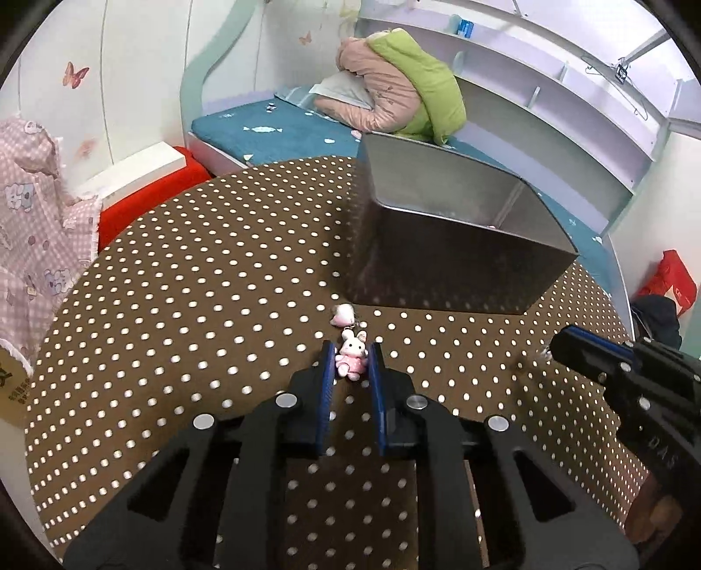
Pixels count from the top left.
In camera coordinates, the spot at (390,504) has a depth of 3.5 in.
Going straight from the spot at (390,504) to the brown polka-dot counter at (175,307) covers 6.0 in.
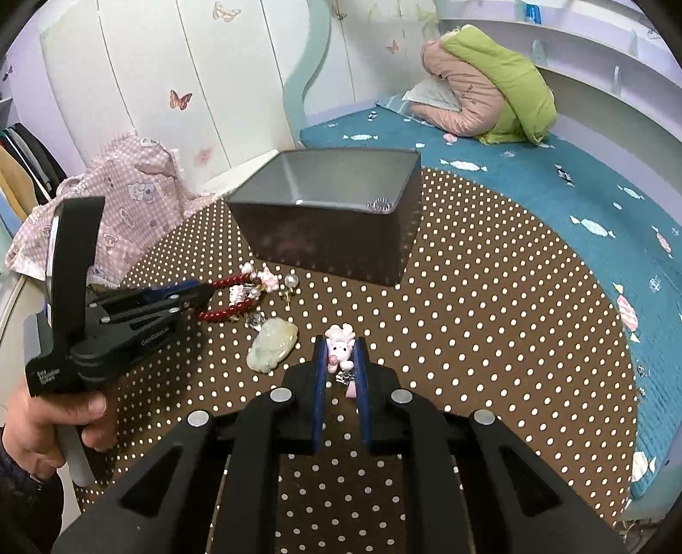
In camera coordinates, the pink pig charm at (339,347) has a depth of 5.1 in.
Going straight from the pink pig charm at (339,347) to the brown white-dotted cloth at (491,324) covers 4.3 in.
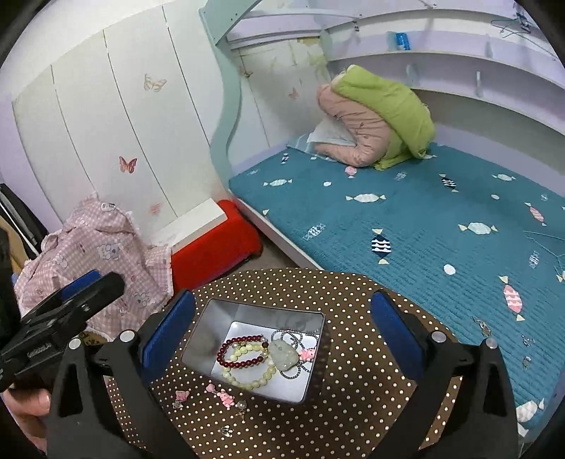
In camera coordinates, the pearl earring at (242,406) has a depth of 7.4 in.
Going straight from the white lid at (199,223) to the spot at (375,174) covers 39.0 in.
